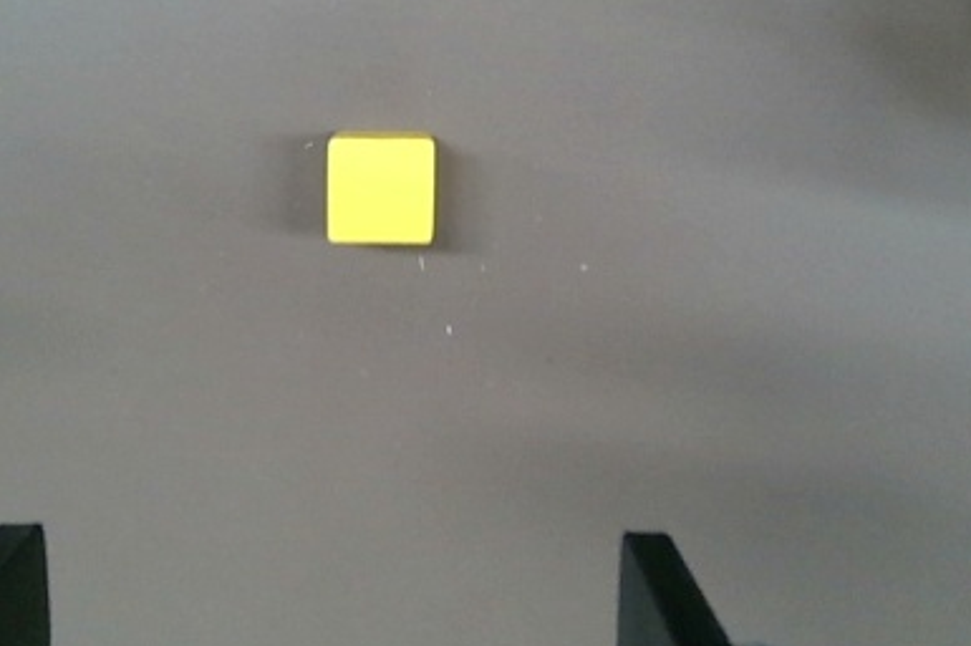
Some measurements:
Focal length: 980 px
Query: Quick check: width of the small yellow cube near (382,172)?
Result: I'd say 5.0 cm.
